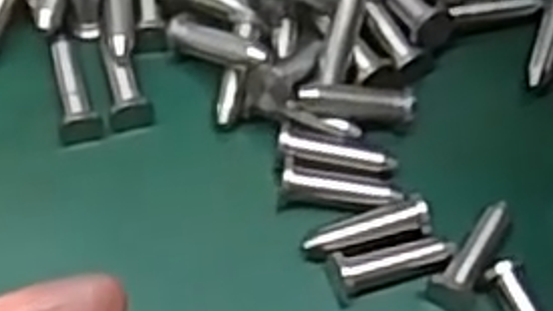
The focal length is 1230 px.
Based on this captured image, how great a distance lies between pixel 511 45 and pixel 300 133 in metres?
0.063

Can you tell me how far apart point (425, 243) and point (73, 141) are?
92mm

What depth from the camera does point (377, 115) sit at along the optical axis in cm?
31.5

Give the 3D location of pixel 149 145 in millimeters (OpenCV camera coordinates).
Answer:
(-33, -3, 318)

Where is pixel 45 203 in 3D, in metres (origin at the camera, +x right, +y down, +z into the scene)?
(-0.059, 0.012, 0.311)

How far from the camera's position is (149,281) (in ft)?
0.991

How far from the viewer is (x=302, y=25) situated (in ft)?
1.082

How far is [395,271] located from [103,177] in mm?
77

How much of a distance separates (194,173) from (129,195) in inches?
0.69

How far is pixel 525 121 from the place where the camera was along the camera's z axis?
326 mm

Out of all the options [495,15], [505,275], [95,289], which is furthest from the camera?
[495,15]

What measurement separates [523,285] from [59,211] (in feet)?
0.377

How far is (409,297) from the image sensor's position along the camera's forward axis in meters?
0.303

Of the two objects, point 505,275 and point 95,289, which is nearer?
point 95,289

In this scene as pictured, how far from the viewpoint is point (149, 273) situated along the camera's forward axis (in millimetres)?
303

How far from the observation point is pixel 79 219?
30.9 centimetres

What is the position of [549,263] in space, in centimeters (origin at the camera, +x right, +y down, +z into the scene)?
(6.6, 2.7, 30.9)

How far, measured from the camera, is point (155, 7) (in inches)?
12.86

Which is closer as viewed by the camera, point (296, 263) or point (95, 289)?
point (95, 289)

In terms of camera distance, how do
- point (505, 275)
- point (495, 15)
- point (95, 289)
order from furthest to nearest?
point (495, 15) → point (505, 275) → point (95, 289)

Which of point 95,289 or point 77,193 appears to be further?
point 77,193

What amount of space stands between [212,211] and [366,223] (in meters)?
0.039
